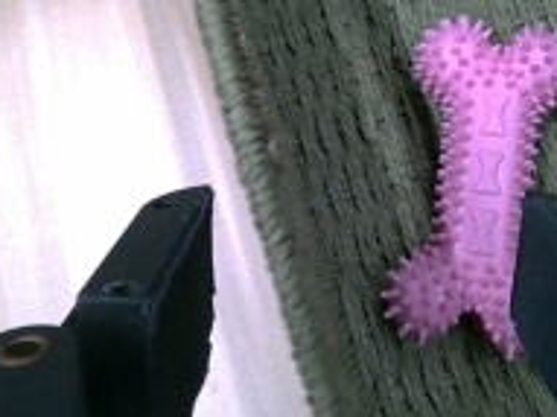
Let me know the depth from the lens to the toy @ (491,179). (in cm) It's 20.8 cm away.
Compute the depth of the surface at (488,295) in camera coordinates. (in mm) Depth: 203 mm.
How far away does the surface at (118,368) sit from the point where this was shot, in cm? About 7.2 cm from the camera.
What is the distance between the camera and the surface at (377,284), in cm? That's 23.8 cm.
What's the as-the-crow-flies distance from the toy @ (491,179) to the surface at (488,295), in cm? 3.8 cm
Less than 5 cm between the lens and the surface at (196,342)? no
